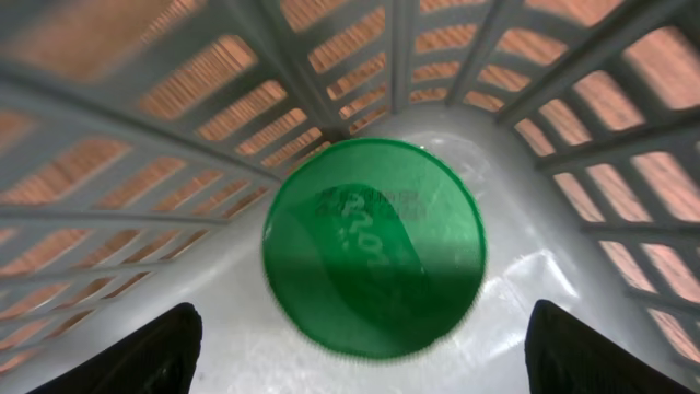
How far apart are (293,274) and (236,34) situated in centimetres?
6.5

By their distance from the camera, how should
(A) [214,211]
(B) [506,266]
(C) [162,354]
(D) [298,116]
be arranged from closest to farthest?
(C) [162,354] → (D) [298,116] → (A) [214,211] → (B) [506,266]

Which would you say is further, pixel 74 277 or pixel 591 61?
pixel 74 277

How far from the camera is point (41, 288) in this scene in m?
0.12

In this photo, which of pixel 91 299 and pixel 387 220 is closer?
pixel 387 220

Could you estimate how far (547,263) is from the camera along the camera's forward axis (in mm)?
179

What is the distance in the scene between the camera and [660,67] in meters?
0.09

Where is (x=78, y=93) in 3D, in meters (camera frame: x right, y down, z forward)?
(-0.049, -0.019, 0.063)

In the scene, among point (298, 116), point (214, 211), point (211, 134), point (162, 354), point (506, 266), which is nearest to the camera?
point (162, 354)

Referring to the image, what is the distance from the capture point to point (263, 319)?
19.2 centimetres

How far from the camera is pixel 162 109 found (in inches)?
3.10

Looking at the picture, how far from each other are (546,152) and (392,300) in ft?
0.34

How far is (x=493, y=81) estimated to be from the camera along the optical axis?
139 millimetres

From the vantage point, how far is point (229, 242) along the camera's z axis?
188 mm

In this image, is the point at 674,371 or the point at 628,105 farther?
the point at 674,371

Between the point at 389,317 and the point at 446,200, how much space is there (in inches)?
1.46

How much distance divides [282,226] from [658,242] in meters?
0.13

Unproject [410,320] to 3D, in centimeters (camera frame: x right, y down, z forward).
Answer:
(1.7, 3.5, 10.0)

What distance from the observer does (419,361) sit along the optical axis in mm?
186

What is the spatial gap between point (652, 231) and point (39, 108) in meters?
0.18

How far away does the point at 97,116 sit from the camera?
70 millimetres

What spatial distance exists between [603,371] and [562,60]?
88 mm

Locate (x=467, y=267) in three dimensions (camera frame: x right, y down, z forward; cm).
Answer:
(3.2, 1.9, 9.9)
